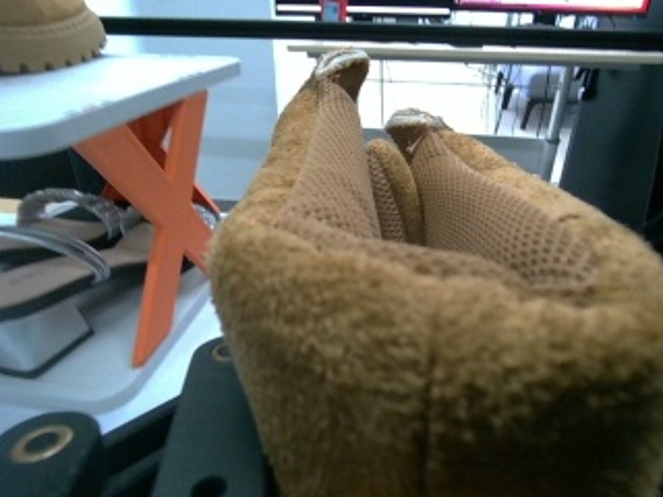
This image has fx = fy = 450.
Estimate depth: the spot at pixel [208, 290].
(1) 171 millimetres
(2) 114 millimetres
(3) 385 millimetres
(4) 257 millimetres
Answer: (3)
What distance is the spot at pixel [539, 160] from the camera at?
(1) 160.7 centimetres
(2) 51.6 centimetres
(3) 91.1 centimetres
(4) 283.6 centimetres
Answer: (1)
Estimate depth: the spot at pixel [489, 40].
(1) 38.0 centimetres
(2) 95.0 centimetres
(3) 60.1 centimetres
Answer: (2)
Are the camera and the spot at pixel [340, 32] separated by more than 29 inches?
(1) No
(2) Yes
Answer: (2)
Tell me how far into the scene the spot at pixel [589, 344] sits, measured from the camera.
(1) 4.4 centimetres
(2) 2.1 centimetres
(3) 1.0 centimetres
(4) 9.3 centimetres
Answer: (1)
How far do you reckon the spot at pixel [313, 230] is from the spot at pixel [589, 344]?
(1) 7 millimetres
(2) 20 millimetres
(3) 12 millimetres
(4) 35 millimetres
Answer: (4)
